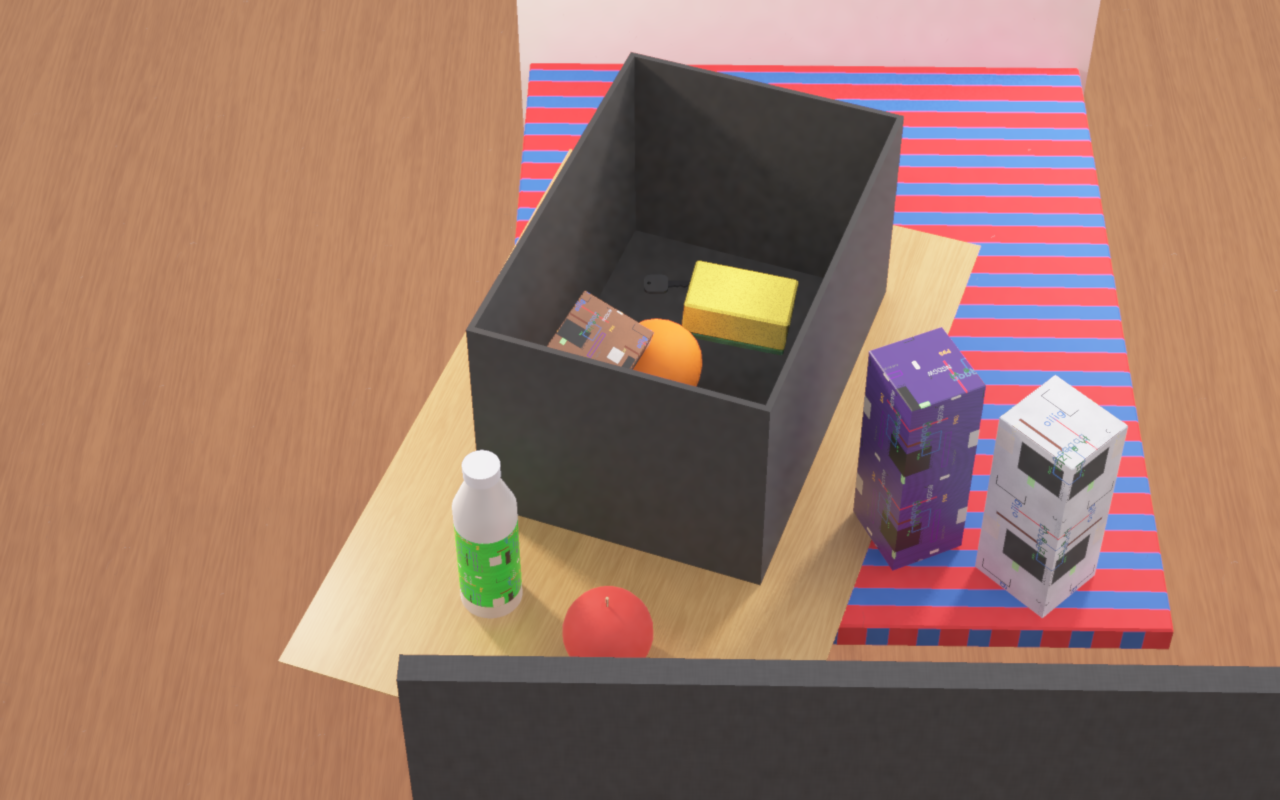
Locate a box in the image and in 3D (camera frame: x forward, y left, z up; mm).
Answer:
(917, 447), at (1874, -225, -38)

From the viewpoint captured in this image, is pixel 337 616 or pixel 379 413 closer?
pixel 337 616

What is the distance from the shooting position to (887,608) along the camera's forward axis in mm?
1961

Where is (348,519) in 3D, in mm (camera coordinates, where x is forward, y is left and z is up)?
(2985, 376, -154)

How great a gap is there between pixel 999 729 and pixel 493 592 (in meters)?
0.588

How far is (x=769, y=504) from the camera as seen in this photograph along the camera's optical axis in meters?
1.917

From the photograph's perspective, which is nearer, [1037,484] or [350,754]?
[1037,484]

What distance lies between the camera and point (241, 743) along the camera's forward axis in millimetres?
2751

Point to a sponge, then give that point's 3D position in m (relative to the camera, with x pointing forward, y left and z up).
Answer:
(739, 307), at (2.024, -0.087, 0.081)

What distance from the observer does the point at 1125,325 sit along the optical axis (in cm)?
321.7

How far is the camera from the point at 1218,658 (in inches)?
111.41

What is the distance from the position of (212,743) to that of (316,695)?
0.446 feet

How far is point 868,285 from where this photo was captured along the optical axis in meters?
2.108

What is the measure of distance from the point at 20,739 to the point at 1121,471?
1399 mm

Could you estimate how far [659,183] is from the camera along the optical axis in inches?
87.24

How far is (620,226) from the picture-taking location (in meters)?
2.217

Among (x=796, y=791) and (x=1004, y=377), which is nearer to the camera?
(x=796, y=791)

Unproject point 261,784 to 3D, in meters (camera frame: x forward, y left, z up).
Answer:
(2.712, 0.444, -0.451)

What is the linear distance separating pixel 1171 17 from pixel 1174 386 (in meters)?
0.811
